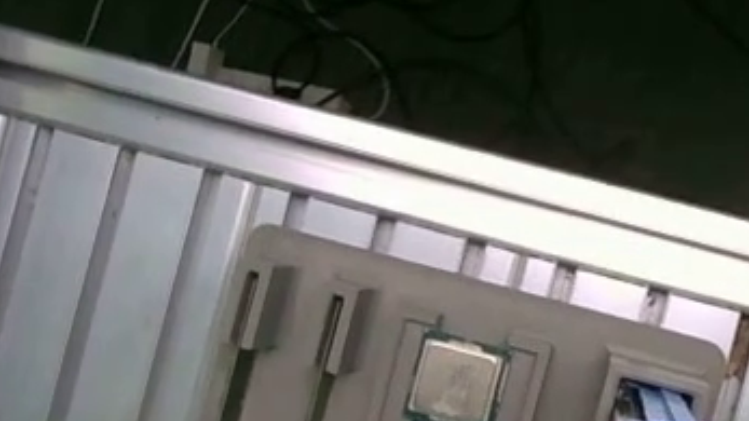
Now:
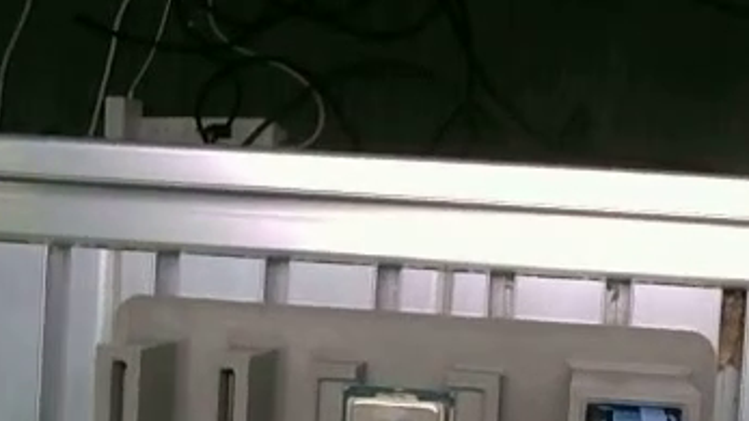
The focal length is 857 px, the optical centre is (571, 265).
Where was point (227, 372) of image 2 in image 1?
[338, 299]
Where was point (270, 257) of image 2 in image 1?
[381, 215]
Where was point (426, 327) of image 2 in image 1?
[498, 295]
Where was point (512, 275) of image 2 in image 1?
[574, 268]
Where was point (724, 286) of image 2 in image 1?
[743, 311]
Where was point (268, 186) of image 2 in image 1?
[393, 158]
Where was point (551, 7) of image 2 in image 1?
[619, 42]
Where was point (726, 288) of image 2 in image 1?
[744, 313]
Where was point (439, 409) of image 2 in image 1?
[497, 362]
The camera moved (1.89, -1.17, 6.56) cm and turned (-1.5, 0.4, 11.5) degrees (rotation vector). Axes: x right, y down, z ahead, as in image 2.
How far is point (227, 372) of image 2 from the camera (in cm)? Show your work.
Same point in image 1: (338, 299)
Lens distortion: small
Without the rotation = (338, 299) rotated by (1.5, -0.4, -11.5) degrees = (341, 323)
Disparity in x = 341 - 227 = 114 px
Pixels from centre = 341 - 571 = -230 px
Depth = (focal length * move right - pixels from centre * move ahead) / disparity = (857 * 1.89 - (-230) * 6.56) / 114 = (1619.73 - (-1508.8)) / 114 = 3128.53 / 114 = 27.4 cm
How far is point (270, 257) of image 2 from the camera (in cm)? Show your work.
Same point in image 1: (381, 215)
Lens distortion: small
Without the rotation = (381, 215) rotated by (1.5, -0.4, -11.5) degrees = (366, 232)
Disparity in x = 366 - 270 = 96 px
Pixels from centre = 366 - 571 = -205 px
Depth = (focal length * move right - pixels from centre * move ahead) / disparity = (857 * 1.89 - (-205) * 6.56) / 96 = (1619.73 - (-1344.8)) / 96 = 2964.53 / 96 = 30.9 cm
